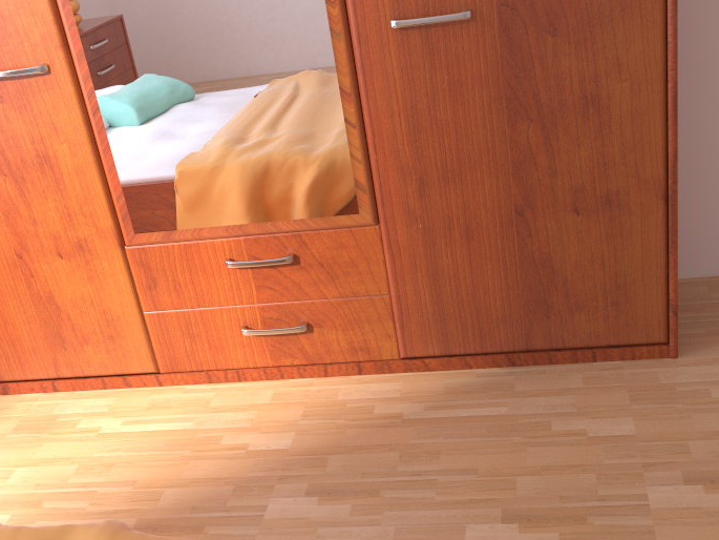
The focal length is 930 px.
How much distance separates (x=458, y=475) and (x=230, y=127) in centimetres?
98

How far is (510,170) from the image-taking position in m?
2.21

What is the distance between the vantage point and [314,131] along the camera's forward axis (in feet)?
7.35

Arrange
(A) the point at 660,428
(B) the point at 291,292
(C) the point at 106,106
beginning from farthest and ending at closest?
(B) the point at 291,292
(C) the point at 106,106
(A) the point at 660,428

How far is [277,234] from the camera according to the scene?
2.38 metres

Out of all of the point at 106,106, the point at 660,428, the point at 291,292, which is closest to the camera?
the point at 660,428

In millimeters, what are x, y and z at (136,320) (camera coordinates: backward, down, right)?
(-2544, 139, -607)

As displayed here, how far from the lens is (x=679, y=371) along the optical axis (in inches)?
90.0

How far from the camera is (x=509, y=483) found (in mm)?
1984

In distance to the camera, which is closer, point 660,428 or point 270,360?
point 660,428

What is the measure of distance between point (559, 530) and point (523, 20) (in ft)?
3.58

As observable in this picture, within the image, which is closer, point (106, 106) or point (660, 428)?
point (660, 428)

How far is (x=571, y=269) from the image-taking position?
2.29 metres

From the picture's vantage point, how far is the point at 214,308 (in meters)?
2.50

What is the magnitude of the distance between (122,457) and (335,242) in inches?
29.9

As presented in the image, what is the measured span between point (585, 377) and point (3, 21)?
1653 millimetres

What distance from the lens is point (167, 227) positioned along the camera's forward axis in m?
2.40

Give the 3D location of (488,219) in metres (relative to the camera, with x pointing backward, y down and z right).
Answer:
(-2.27, -0.12, 0.31)

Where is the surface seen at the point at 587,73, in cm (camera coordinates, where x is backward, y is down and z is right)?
(-209, -44, 51)

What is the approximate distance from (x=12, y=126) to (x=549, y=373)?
1.49 meters

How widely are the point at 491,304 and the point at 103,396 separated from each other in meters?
1.12

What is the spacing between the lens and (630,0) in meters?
2.01
